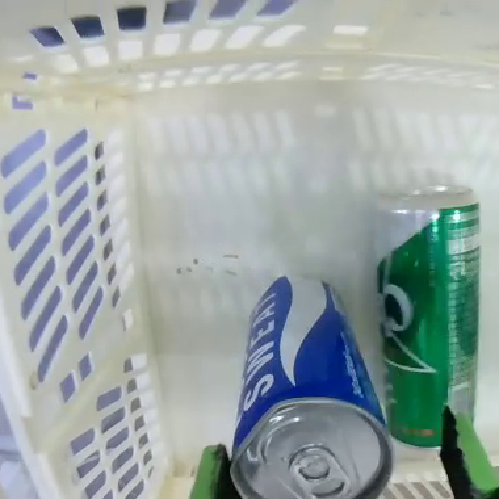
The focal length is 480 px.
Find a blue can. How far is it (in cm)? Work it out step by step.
Position in the image: (303, 380)
Endpoints: (239, 399), (378, 399)
Size in pixels = 378 - 239 = 139 px
Actual size ~ 4.7 cm
Depth = focal length * actual size / size in pixels = 480 * 4.7 / 139 = 16.2 cm
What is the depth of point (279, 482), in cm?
14.5
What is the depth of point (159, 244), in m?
0.251
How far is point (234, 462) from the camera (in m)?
0.141
